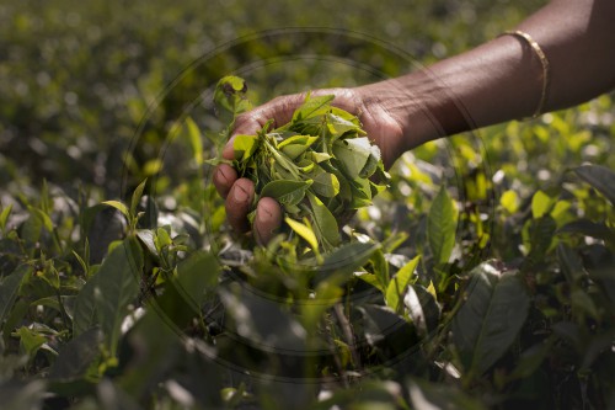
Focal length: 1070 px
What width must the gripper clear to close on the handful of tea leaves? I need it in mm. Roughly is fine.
~100 millimeters
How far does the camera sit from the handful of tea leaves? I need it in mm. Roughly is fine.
~728 millimeters
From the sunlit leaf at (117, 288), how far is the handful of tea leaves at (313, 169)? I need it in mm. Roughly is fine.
~168 millimeters
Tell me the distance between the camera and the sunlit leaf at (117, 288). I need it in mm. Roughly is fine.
~631 millimeters
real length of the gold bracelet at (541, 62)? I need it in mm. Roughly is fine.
~70 millimeters
